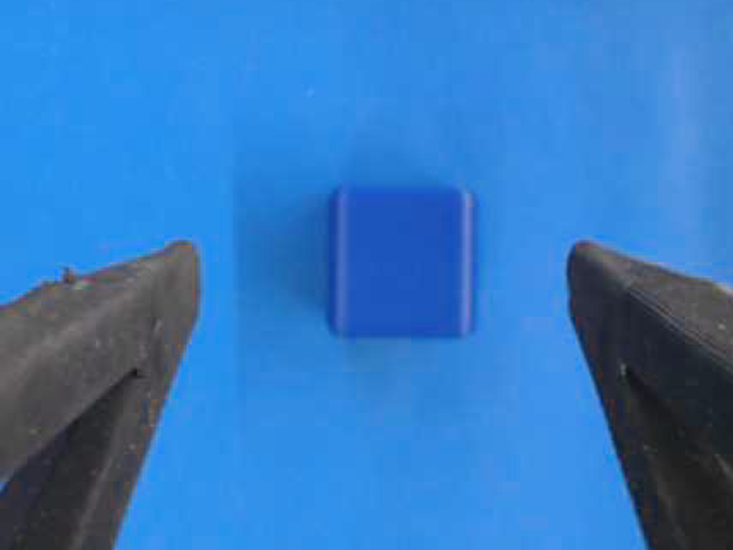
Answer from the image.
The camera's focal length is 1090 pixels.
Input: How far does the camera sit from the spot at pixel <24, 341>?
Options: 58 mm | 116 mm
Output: 116 mm
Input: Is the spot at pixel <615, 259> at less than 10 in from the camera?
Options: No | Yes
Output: Yes
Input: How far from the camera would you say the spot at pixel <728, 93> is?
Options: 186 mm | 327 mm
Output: 327 mm
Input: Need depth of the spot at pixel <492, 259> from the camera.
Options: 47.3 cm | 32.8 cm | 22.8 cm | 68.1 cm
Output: 32.8 cm
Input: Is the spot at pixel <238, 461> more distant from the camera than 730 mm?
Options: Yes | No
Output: No
